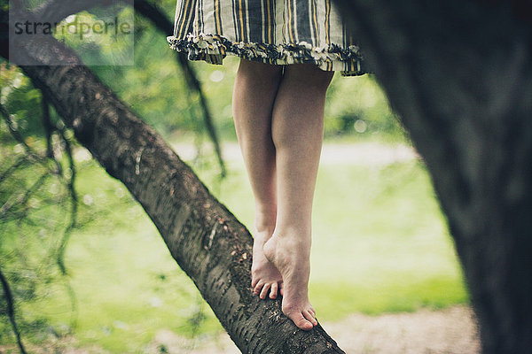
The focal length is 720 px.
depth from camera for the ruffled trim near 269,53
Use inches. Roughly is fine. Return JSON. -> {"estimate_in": 63}
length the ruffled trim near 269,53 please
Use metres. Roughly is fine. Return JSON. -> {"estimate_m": 0.43}
